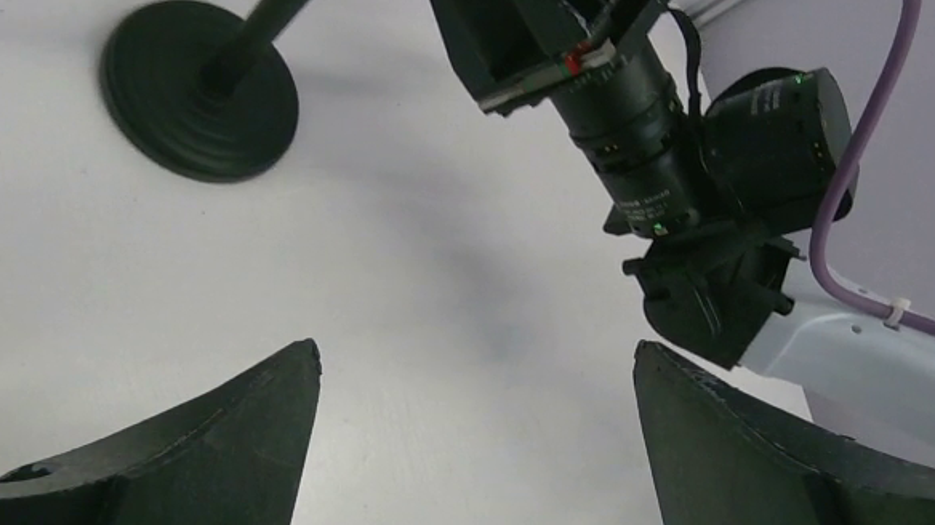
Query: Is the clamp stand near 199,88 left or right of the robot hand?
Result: Left.
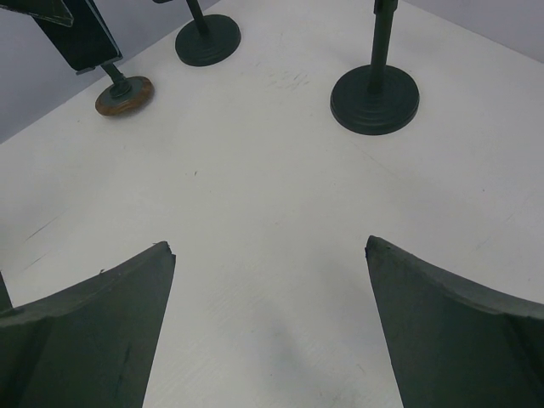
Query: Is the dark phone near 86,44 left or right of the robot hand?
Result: Left.
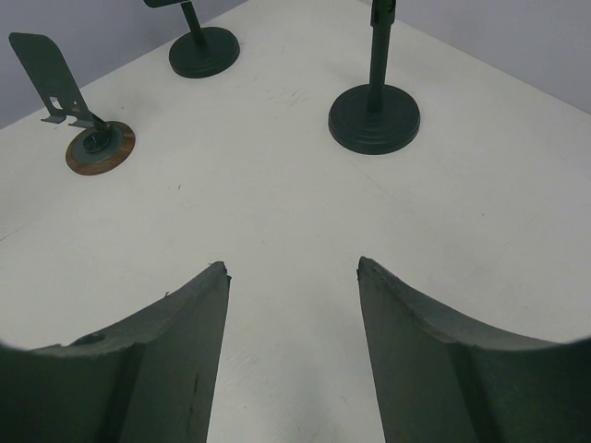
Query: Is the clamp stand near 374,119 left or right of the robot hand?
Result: Right.
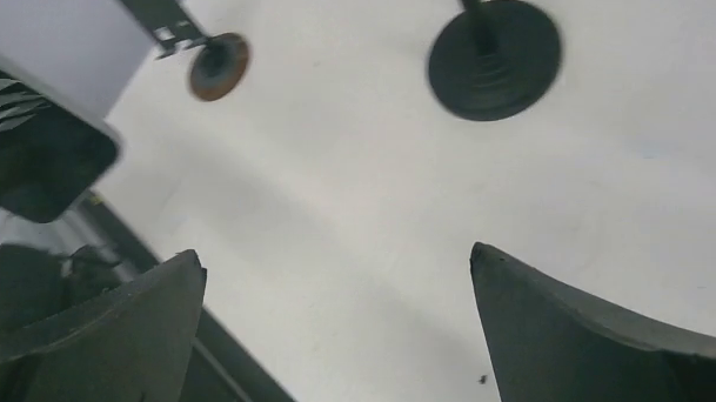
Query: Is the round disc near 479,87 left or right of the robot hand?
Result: Right.
